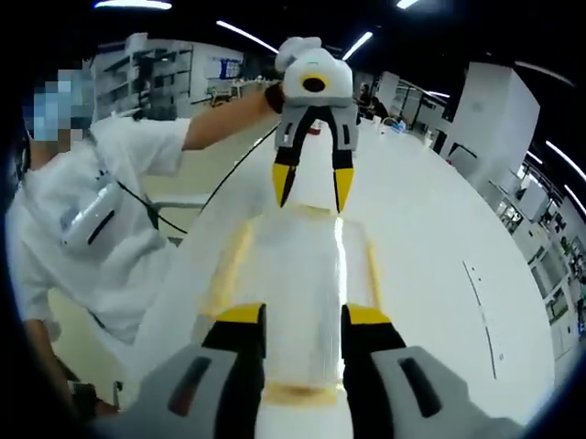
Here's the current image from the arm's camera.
By my estimate, the point at (212, 199) is 35.1 cm from the camera.
The point at (175, 131) sits 31.1 cm from the camera.
From the lens, the point at (160, 112) is about 288.9 cm away.
Of the point at (357, 233) and the point at (405, 133), the one farther from the camera is the point at (405, 133).
